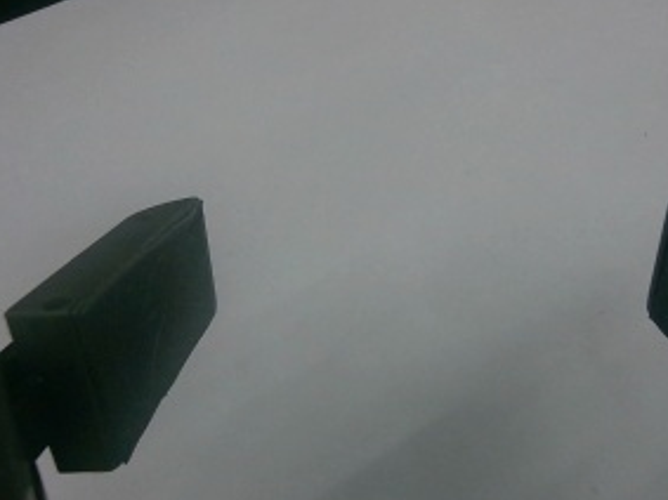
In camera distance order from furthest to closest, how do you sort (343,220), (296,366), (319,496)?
1. (343,220)
2. (296,366)
3. (319,496)

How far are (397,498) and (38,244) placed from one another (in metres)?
0.175

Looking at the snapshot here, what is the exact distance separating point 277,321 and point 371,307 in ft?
0.101

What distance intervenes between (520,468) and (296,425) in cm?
6.0

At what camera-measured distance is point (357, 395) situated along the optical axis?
145 millimetres

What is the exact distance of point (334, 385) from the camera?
149mm

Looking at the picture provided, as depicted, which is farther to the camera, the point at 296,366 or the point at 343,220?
the point at 343,220

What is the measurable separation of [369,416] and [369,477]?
0.016 meters

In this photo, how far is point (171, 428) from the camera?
155 mm

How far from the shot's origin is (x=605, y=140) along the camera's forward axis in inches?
7.03

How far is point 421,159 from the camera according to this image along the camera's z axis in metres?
0.196

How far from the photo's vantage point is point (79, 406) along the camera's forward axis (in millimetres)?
71

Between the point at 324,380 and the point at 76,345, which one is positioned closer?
the point at 76,345

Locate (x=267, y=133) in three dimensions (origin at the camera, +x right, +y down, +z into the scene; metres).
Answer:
(-0.028, -0.051, 0.229)

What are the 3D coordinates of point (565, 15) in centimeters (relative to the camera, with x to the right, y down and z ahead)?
(11.2, -11.4, 23.3)

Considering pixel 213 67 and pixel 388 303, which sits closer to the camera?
pixel 388 303

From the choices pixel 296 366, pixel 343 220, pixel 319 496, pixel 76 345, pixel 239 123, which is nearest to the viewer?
pixel 76 345

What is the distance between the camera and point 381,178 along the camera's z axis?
0.640ft

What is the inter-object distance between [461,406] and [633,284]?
6.3 centimetres

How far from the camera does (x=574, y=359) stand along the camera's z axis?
0.439 feet

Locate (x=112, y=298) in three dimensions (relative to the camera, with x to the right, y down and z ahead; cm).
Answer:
(-2.9, 0.6, 7.3)

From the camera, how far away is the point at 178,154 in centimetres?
23.6

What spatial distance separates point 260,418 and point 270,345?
2.3 centimetres
